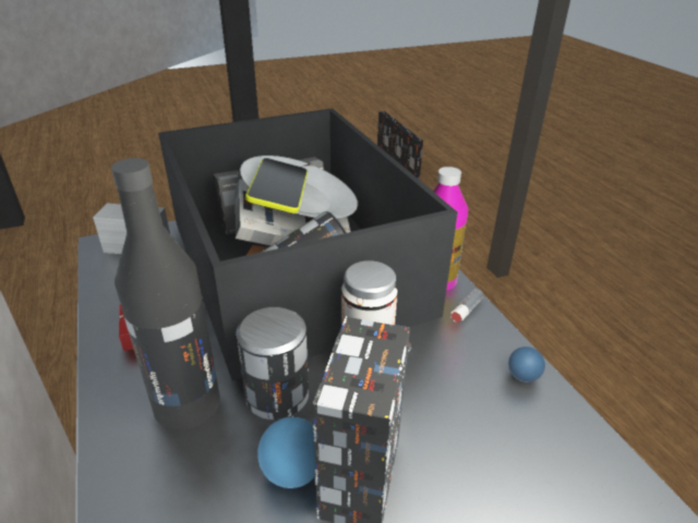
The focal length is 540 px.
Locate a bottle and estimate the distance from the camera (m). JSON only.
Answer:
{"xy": [163, 307], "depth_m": 0.501}

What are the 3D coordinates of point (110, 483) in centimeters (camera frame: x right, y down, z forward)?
(-24.0, 22.4, 54.6)

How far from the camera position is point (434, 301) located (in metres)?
0.735

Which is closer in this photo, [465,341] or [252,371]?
[252,371]

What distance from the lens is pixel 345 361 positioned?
459 mm

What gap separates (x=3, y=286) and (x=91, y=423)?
6.593 ft

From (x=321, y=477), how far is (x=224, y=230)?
0.555 meters

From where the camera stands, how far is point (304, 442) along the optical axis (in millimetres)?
515

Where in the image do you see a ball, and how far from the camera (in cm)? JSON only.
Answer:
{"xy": [526, 364], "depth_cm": 63.8}

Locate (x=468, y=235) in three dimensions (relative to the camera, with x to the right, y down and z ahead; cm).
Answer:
(57.7, -12.4, 261.6)

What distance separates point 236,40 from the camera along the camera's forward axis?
2.234 meters

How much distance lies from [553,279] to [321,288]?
1.929 meters

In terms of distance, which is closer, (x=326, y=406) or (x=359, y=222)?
(x=326, y=406)

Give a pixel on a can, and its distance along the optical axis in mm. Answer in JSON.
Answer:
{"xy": [274, 362], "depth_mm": 556}

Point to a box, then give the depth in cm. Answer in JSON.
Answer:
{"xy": [359, 421], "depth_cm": 42.0}

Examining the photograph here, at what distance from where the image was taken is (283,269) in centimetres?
59.9

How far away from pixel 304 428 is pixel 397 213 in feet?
1.234

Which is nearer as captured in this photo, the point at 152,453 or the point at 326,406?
the point at 326,406

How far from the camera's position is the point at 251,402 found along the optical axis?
60.5cm

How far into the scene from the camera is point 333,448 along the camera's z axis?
44.8 centimetres

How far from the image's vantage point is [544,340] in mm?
2022
